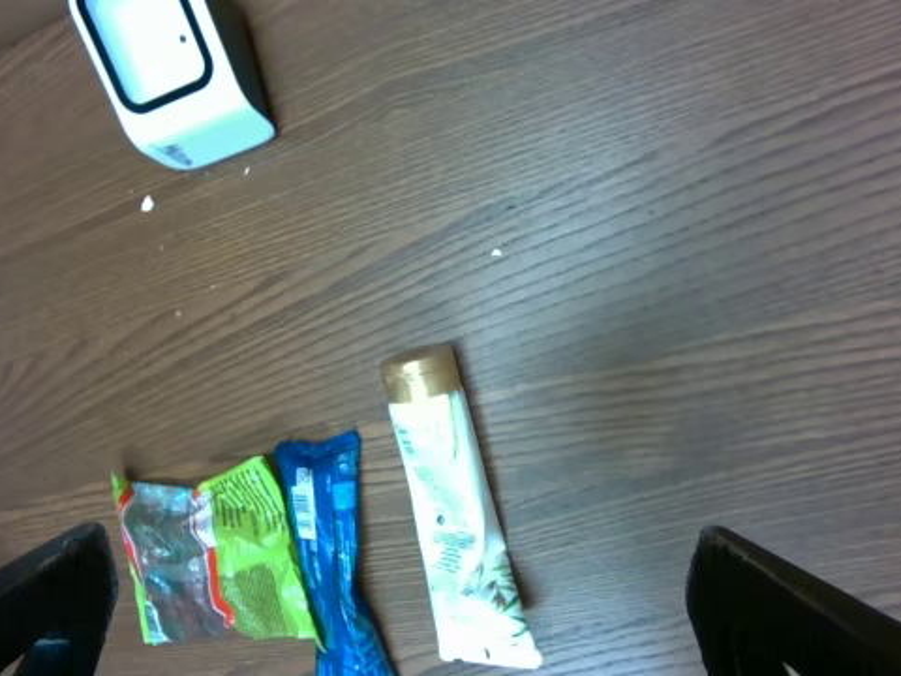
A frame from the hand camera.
Query: If the white tube slides right in the image, does the sideways gap between it and the packet at pixel (213, 569) get smaller?
1) yes
2) no
Result: 2) no
Query: Suppose the packet at pixel (213, 569) stays put and the white tube is blown toward it. Would the white tube drift to the right in the photo?
1) no
2) yes
Result: 1) no
